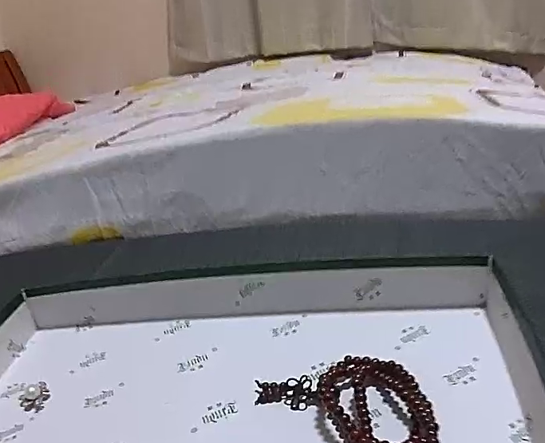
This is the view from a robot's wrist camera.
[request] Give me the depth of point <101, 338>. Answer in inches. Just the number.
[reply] 12.3
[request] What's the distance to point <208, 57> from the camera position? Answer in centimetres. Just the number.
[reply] 188.9
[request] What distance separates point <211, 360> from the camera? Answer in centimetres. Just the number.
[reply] 27.2
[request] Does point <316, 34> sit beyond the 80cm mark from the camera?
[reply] yes
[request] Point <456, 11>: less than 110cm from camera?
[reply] no
